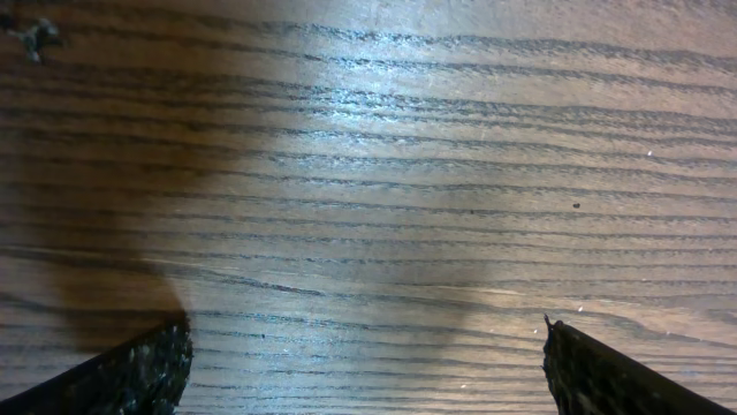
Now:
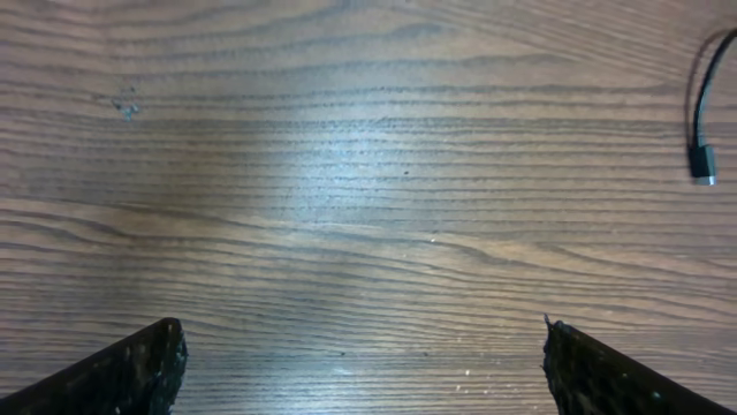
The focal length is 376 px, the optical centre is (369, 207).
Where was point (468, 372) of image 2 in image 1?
out of view
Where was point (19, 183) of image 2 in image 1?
out of view
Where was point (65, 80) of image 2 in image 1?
out of view
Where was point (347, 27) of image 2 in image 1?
out of view
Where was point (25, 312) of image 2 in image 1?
out of view
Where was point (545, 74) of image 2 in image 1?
out of view
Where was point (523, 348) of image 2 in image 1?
out of view
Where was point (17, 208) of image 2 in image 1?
out of view
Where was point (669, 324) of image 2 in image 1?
out of view
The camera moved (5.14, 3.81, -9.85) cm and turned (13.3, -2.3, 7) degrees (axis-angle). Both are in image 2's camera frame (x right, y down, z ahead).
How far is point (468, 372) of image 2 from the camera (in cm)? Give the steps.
In image 1: out of view, so can't triangulate
Depth ≈ 23.3 cm
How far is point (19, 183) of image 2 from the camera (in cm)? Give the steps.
In image 1: out of view, so can't triangulate
Depth ≈ 16.6 cm
